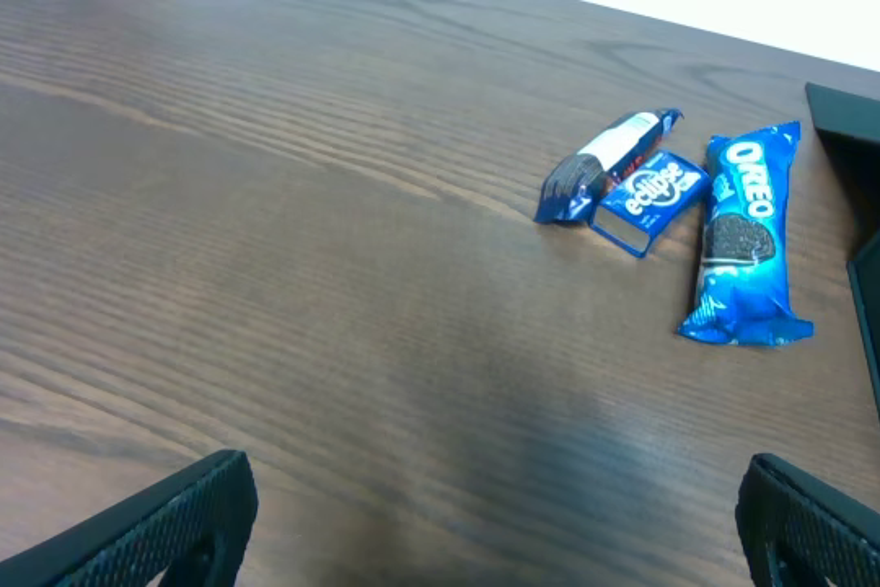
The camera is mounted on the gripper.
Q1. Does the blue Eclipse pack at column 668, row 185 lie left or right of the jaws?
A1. Right for the blue Eclipse pack at column 668, row 185.

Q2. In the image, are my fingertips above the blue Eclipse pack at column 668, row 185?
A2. No.

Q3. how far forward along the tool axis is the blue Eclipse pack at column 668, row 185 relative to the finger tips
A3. 9.5 in along the approach axis.

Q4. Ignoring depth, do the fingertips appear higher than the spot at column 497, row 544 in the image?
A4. Yes.

